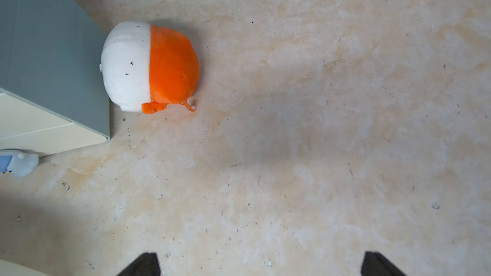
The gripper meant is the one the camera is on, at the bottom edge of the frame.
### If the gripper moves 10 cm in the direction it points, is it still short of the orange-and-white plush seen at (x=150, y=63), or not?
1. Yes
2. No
1

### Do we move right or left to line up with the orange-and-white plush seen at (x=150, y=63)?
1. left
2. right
1

